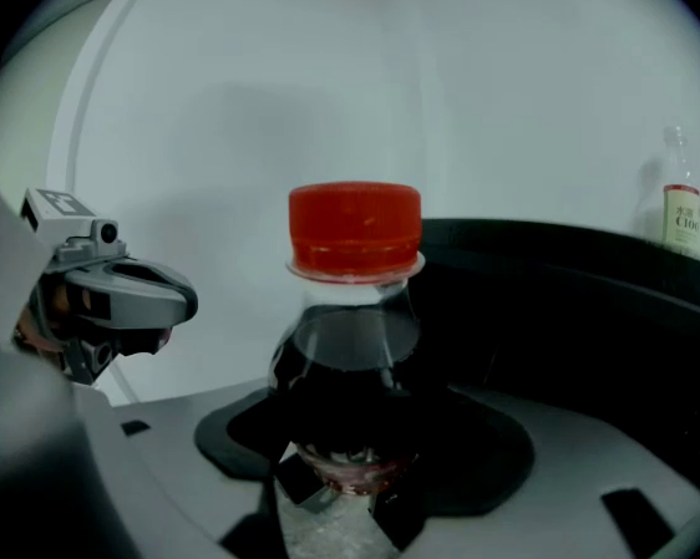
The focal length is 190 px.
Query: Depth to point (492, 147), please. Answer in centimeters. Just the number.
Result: 31.7
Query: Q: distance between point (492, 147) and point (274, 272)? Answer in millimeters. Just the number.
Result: 612
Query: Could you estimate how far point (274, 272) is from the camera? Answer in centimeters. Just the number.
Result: 47.4
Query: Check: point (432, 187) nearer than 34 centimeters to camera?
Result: no
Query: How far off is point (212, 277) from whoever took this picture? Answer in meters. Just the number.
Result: 0.402
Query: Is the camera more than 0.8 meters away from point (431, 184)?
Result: no
